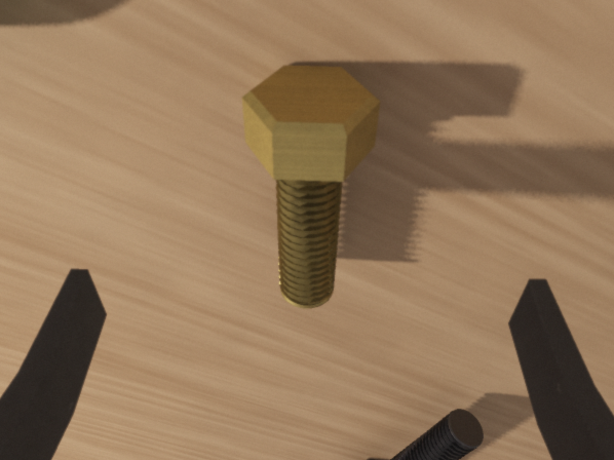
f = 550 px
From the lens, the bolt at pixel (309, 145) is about 134 millimeters away.
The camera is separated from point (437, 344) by 249 millimeters.
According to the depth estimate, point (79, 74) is 157 millimeters from the camera.
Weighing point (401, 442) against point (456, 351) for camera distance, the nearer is point (456, 351).
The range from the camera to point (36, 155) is 179 millimeters.
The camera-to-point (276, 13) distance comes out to 143 millimeters.
